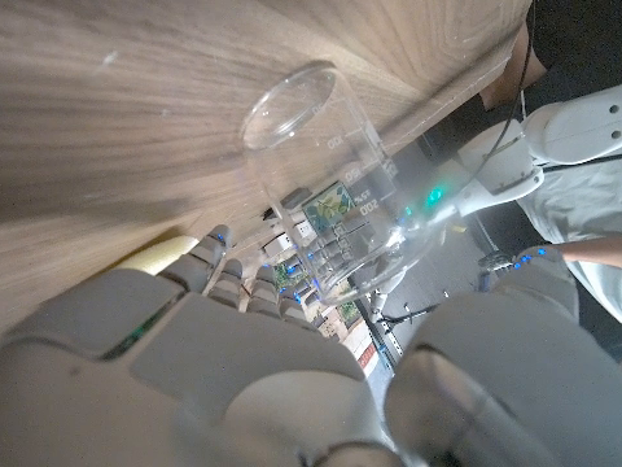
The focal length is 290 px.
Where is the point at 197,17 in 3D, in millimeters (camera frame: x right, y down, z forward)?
(-31, -54, 78)

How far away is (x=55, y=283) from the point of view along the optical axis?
0.170m

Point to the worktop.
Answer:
(68, 130)

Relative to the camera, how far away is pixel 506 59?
496 millimetres

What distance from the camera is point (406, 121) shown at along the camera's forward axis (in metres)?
0.449

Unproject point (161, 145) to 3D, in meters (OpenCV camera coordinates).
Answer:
(-0.063, -0.033, 0.117)

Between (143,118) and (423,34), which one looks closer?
(143,118)

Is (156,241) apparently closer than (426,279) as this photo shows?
Yes

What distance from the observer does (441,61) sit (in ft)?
0.889

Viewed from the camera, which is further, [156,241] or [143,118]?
[156,241]

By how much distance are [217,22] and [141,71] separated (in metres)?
0.025

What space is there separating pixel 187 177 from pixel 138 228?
0.174ft

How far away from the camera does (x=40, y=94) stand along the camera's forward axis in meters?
0.068

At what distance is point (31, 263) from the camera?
13.3 cm

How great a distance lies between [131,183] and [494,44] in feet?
1.315

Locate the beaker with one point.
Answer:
(325, 169)

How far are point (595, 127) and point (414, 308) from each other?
1.966 m

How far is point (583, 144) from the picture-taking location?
13.19 inches

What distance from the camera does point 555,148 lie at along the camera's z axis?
1.137 ft
